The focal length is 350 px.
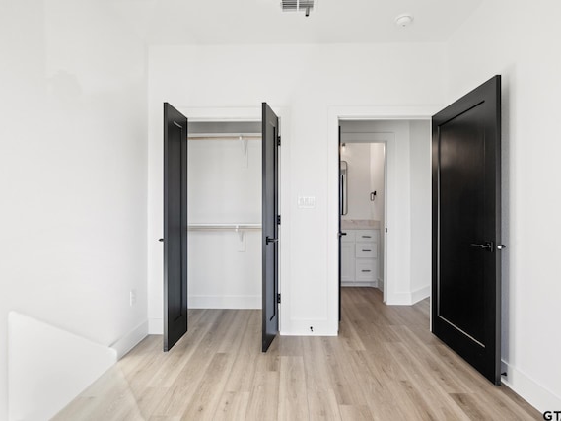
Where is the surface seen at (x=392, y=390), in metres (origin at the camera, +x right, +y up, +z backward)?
(0.71, -1.13, -2.19)

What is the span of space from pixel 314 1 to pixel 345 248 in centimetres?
356

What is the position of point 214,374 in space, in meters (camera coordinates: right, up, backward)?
(-0.46, -1.14, -2.41)

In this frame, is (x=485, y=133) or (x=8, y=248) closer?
(x=8, y=248)

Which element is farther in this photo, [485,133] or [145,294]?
[145,294]

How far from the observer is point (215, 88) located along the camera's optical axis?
10.7 feet

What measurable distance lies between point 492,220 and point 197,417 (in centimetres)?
214

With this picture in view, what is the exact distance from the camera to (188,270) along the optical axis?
412 cm

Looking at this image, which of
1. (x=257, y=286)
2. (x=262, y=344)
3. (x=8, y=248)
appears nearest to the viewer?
(x=8, y=248)

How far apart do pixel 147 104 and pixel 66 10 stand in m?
1.19

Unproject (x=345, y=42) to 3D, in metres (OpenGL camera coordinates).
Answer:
(0.60, 1.54, -3.20)

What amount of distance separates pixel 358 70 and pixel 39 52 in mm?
2470

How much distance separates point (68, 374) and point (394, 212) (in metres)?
3.61

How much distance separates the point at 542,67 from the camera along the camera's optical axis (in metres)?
1.99

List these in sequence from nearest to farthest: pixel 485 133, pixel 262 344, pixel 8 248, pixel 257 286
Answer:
pixel 8 248, pixel 485 133, pixel 262 344, pixel 257 286

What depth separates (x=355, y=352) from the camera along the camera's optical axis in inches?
111

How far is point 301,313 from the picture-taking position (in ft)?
10.6

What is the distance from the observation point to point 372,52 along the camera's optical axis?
10.6 feet

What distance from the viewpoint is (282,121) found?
128 inches

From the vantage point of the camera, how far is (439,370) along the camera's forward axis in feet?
8.10

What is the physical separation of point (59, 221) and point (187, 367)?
4.38 feet

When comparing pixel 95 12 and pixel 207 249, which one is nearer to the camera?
pixel 95 12

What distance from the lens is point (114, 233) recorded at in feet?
8.77
